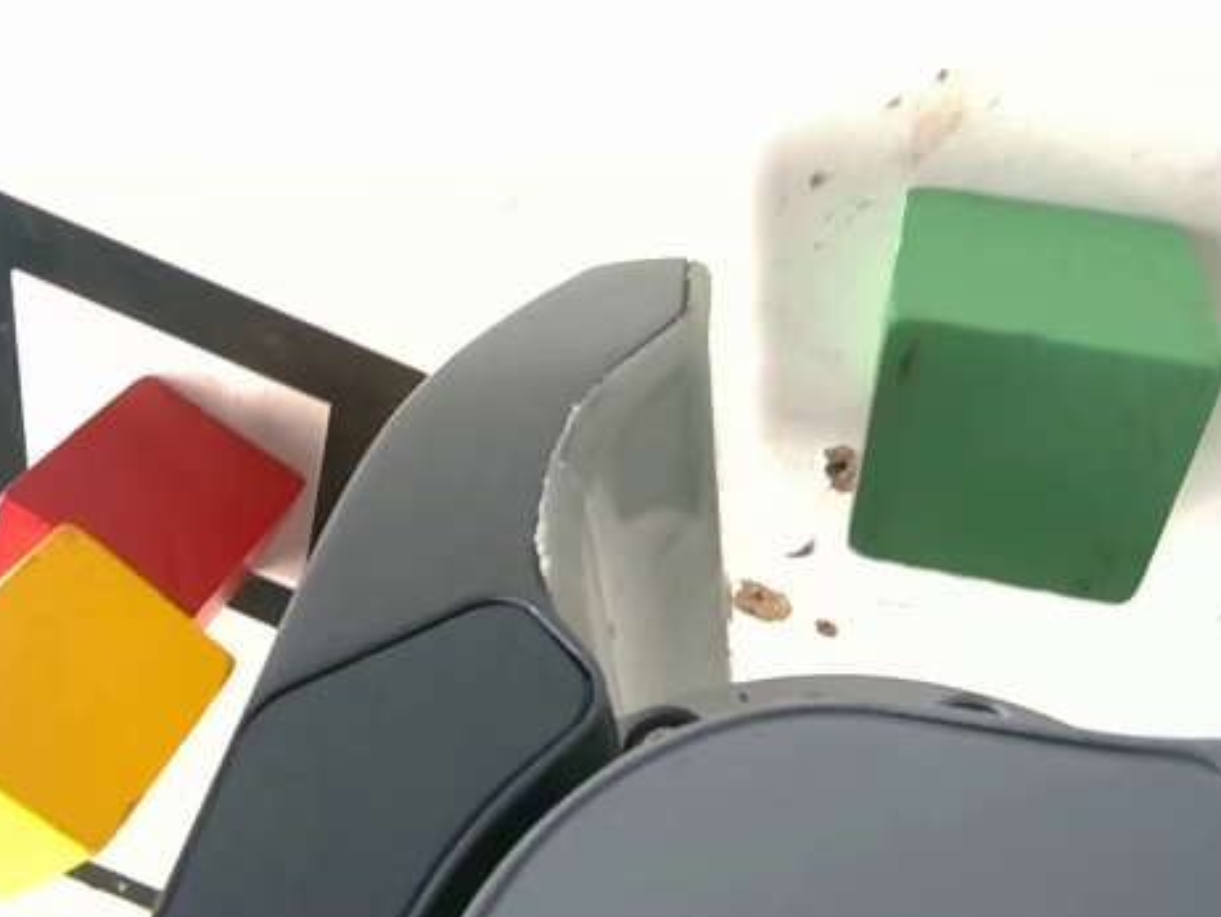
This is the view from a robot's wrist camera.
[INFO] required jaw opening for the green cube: 4 centimeters.
